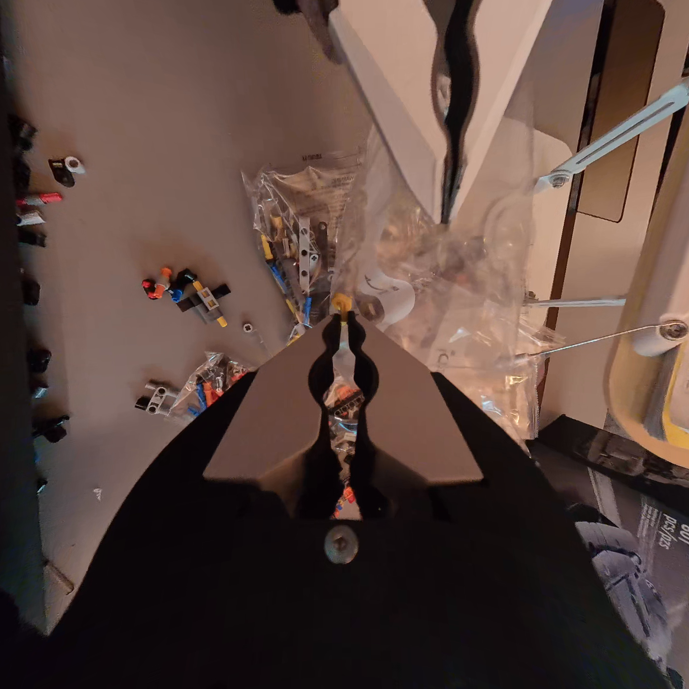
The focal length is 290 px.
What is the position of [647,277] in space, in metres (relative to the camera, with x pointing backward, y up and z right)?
(-0.180, 0.042, 0.189)

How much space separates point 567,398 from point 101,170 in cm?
57.5

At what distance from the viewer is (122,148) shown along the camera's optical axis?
200mm

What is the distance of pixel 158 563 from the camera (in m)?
0.050

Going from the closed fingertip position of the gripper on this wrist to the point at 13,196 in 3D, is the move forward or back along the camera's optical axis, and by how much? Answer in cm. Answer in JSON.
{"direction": "forward", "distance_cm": 2.0}

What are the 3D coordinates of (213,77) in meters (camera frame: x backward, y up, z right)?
(-0.211, 0.195, -0.095)

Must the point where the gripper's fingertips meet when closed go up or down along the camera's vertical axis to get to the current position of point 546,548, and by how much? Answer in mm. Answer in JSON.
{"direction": "down", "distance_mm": 52}

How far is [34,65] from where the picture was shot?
0.178 meters

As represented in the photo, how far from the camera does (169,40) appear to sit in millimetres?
199

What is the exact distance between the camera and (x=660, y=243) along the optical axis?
17.7 centimetres

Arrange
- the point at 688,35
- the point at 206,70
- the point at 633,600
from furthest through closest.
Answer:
the point at 688,35 > the point at 633,600 > the point at 206,70

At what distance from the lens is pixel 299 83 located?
231 mm

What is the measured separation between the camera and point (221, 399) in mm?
84

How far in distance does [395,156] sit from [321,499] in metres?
0.281

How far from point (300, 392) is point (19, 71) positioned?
27.3 cm

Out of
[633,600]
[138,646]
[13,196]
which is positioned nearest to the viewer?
[138,646]

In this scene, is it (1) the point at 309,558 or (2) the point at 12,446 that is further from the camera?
(2) the point at 12,446

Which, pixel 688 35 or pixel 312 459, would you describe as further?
pixel 688 35

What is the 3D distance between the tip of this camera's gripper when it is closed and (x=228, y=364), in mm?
137

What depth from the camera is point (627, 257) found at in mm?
416

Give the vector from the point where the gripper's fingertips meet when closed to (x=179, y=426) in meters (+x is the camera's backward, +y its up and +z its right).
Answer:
(-0.091, -0.083, -0.139)

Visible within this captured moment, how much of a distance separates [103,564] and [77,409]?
9.00 inches

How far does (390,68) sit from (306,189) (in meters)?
0.185

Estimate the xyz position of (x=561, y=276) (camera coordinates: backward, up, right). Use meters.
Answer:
(-0.376, 0.089, 0.282)

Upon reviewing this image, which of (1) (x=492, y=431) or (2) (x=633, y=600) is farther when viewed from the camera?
(2) (x=633, y=600)

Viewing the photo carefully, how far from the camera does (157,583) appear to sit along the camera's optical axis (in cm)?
4.5

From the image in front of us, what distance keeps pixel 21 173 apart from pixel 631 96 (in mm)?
627
